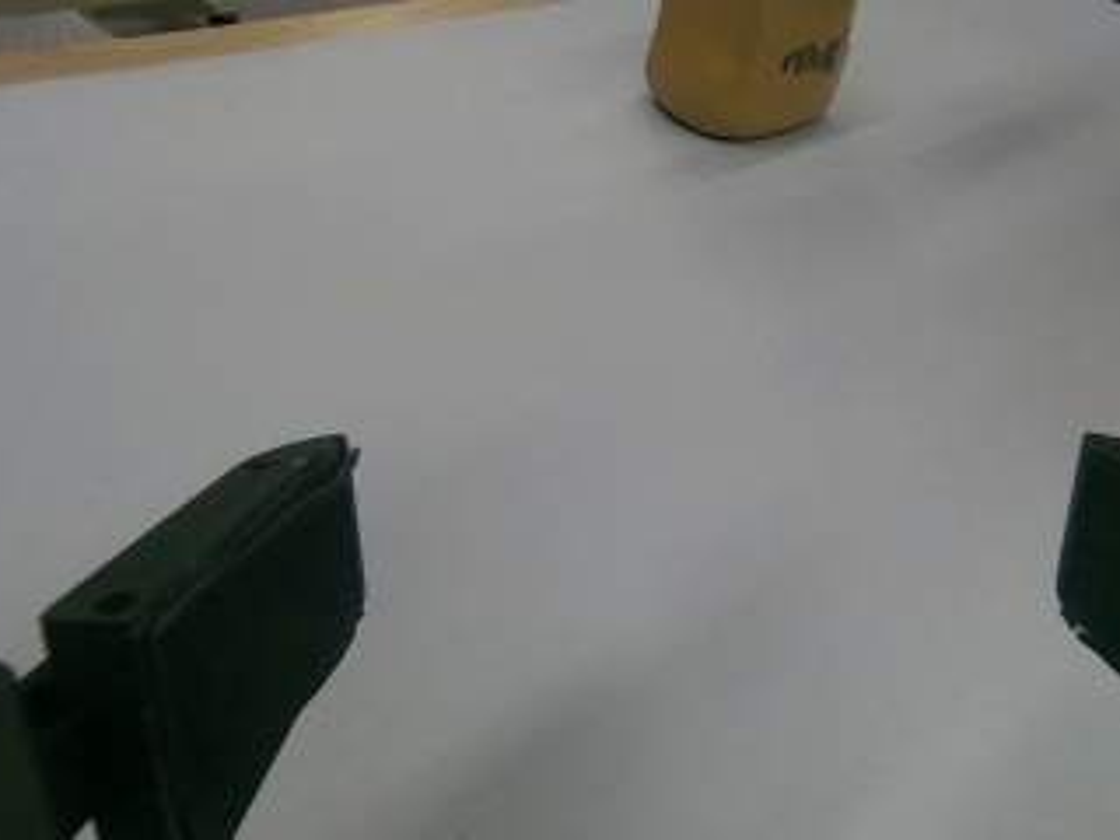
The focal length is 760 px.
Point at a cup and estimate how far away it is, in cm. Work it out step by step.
Location: (747, 71)
Edge pixels: (645, 70), (841, 70)
Size in the image = 841 - 645 = 196 px
Real size: about 8.1 cm
Distance from the camera = focal length * real size / size in the image = 760 * 8.1 / 196 = 31.4 cm
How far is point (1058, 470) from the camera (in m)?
0.198
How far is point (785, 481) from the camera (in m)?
0.187
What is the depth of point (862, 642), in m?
0.157
